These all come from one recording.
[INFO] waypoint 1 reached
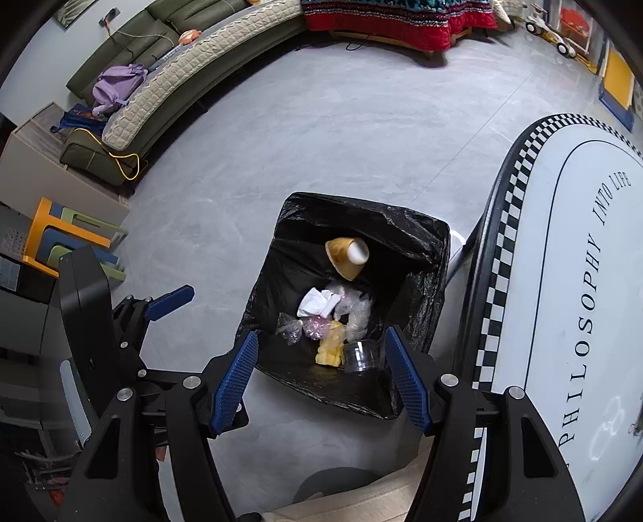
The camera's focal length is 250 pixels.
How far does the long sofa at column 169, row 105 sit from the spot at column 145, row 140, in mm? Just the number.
234
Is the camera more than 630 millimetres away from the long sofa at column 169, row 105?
yep
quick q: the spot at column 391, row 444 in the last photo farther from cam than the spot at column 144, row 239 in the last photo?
nope
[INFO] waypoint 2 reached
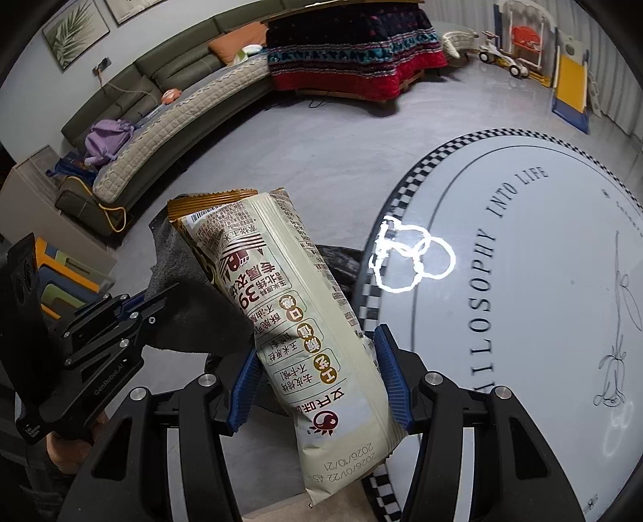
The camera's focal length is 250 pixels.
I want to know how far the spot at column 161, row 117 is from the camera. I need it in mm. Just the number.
964
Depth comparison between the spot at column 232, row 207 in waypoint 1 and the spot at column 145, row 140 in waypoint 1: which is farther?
spot at column 145, row 140 in waypoint 1
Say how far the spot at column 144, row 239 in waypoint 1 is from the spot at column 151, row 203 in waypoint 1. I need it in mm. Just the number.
207
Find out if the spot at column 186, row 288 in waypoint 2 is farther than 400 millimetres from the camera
nope
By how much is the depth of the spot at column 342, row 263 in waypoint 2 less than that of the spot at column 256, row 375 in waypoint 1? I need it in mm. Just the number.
121
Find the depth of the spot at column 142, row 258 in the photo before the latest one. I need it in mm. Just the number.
922
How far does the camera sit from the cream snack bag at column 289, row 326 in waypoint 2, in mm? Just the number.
90
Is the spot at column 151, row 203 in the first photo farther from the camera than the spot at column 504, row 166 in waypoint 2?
yep
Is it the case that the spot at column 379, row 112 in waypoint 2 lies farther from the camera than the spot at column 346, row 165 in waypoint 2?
yep
